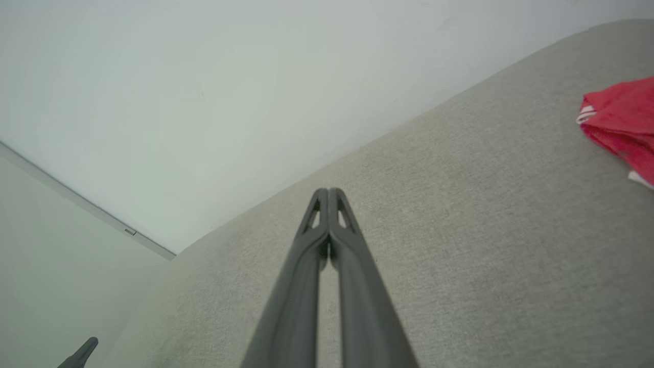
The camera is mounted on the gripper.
* **the spot at pixel (x=134, y=76) depth from viewpoint:** 61 cm.
* **the spot at pixel (x=172, y=111) camera distance:** 65 cm.
* **depth at the spot at pixel (x=121, y=285):** 89 cm.
* **viewer distance to the spot at pixel (x=433, y=228):** 24 cm.
